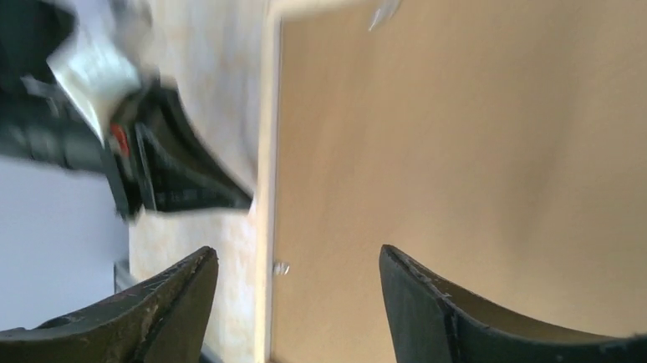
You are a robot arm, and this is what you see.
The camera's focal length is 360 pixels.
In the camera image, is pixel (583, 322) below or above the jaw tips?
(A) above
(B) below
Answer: B
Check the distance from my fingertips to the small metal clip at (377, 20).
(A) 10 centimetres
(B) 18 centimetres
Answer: B
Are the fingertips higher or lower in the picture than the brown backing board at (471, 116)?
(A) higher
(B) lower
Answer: B
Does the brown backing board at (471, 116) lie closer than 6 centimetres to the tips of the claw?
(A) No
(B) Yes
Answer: A
